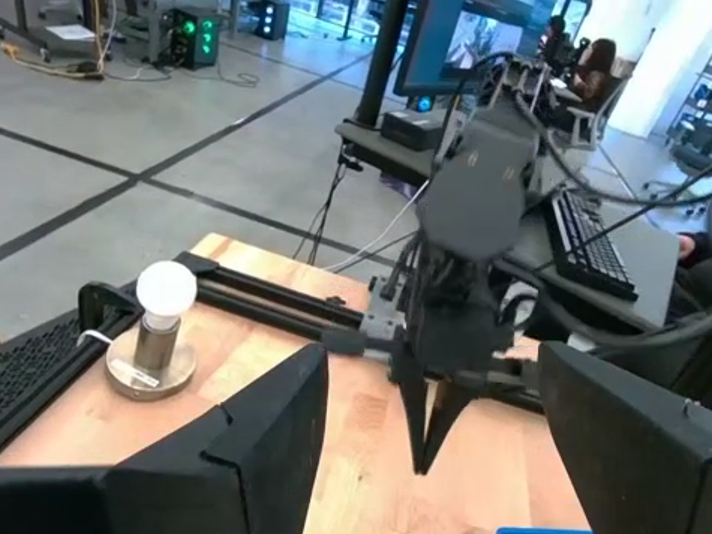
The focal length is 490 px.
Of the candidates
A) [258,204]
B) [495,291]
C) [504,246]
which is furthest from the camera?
[258,204]

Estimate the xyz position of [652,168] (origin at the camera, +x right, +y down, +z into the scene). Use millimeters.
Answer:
(2908, -961, 4562)

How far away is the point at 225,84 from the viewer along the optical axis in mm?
4613

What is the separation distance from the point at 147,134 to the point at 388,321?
305.8 cm

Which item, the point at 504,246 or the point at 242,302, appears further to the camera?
the point at 242,302

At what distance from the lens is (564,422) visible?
0.296 ft

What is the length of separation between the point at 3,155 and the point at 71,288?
1.220 meters

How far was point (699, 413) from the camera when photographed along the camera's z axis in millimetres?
67

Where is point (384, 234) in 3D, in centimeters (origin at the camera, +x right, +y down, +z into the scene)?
(17.0, -18.5, 282.3)

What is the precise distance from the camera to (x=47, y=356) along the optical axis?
778 mm

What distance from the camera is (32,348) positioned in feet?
2.586

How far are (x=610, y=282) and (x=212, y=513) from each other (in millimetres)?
956

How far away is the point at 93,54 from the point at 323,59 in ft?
8.030

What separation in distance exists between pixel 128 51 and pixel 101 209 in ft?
9.683

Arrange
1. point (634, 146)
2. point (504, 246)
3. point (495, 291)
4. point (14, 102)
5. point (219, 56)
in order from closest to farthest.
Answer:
1. point (504, 246)
2. point (495, 291)
3. point (14, 102)
4. point (634, 146)
5. point (219, 56)

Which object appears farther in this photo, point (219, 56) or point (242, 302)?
point (219, 56)

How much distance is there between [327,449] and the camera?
0.556 meters

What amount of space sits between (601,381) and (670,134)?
5924 mm

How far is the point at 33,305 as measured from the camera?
1802mm

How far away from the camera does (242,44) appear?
18.804ft

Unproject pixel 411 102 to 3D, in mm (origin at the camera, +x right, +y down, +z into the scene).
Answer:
(126, -368, 1087)

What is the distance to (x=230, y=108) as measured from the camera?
13.432 feet

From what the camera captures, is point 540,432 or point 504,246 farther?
point 540,432
